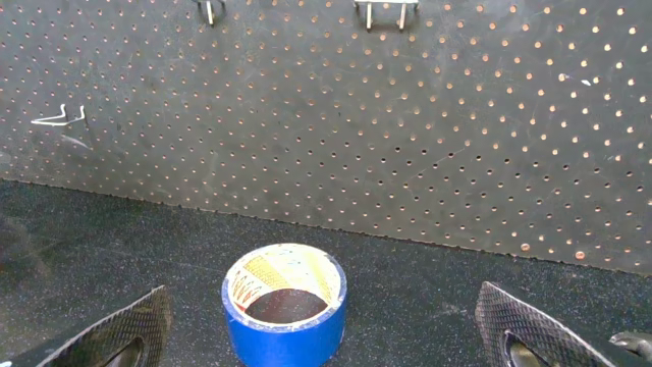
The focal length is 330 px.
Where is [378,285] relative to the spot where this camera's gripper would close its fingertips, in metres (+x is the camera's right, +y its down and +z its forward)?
(0.051, 0.062, 0.213)

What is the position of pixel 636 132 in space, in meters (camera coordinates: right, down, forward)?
(0.264, -0.046, 0.281)

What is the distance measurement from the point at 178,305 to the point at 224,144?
174mm

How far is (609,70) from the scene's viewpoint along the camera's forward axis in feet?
0.879

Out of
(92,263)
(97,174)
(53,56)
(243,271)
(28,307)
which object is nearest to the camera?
(243,271)

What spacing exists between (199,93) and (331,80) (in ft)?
0.479

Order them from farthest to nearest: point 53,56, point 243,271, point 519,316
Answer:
point 53,56, point 243,271, point 519,316

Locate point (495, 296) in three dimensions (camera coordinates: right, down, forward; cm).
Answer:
(4.6, 3.0, 9.0)

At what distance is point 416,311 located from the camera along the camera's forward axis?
287 mm

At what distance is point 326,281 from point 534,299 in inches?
7.52

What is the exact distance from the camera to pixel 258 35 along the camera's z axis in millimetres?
319

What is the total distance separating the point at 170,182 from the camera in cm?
41.2

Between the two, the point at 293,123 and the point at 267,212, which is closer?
the point at 293,123

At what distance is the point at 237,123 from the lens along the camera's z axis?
36.1 centimetres

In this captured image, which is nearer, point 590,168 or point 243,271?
point 243,271

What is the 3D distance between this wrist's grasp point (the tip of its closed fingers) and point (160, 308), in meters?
0.046

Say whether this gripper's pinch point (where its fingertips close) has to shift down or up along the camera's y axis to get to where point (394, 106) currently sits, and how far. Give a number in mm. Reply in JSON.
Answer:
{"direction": "up", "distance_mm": 107}

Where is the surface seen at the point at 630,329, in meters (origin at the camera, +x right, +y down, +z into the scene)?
(0.252, 0.118, 0.274)

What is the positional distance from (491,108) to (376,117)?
0.103 m

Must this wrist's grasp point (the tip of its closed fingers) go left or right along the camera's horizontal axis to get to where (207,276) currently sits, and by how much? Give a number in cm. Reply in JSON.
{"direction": "left", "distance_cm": 11.3}

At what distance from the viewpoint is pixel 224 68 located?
34.0 cm

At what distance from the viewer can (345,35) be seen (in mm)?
301

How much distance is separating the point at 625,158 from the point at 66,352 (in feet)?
1.282

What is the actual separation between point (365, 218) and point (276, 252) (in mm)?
129

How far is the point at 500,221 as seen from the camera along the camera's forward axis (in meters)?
0.337

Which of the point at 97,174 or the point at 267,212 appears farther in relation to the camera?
the point at 97,174

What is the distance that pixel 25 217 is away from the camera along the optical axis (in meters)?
0.396
